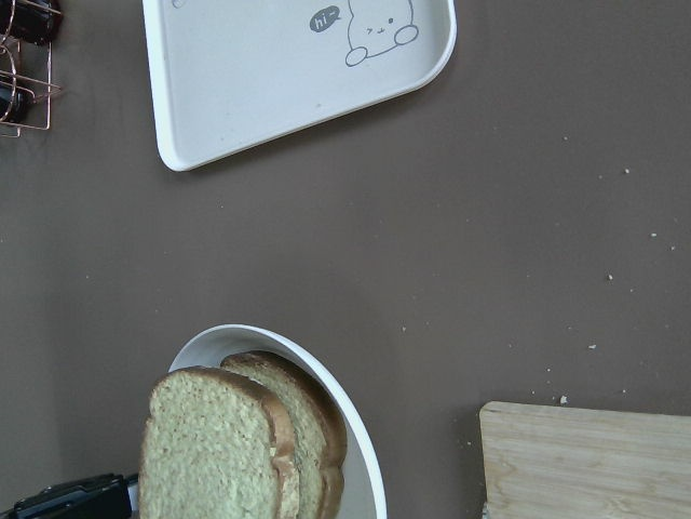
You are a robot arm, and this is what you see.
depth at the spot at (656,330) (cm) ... 26.5
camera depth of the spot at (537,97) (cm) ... 29.6
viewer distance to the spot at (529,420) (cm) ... 28.8
